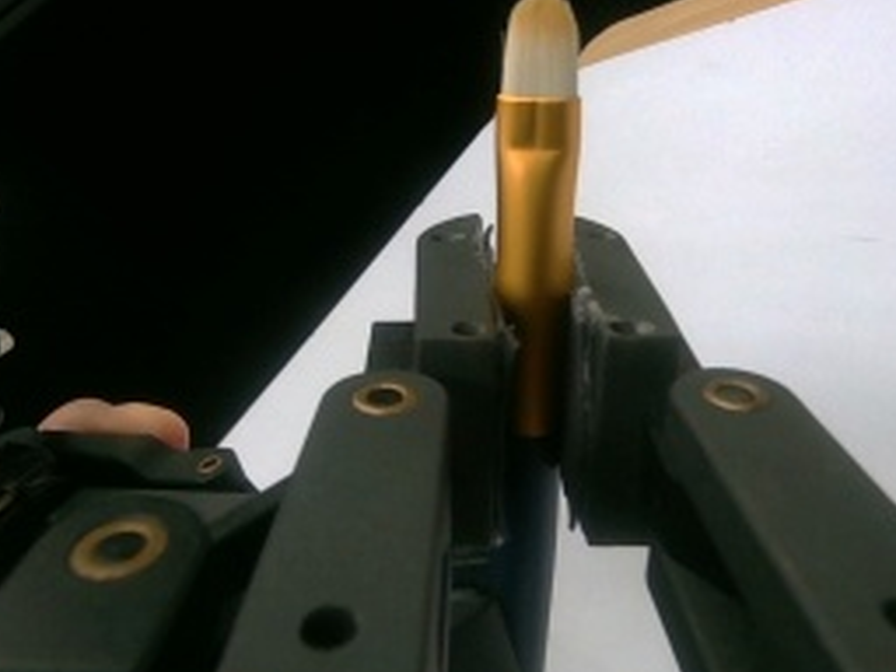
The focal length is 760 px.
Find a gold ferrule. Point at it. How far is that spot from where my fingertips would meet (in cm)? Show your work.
Where the fingertips would meet: pixel (521, 362), depth ≈ 11.2 cm
Gold ferrule: pixel (537, 124), depth ≈ 9.5 cm
Forward = object depth - fingertip depth = 9.5 - 11.2 = -1.7 cm
Right of the fingertips ≈ 0.1 cm
Down from the fingertips ≈ -3.1 cm
Total distance = √(forward² + right² + down²) = √((-1.7)² + 0.1² + (-3.1)²) = 3.5 cm
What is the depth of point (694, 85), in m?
0.40
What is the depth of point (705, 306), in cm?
27.6
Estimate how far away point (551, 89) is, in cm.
9.4
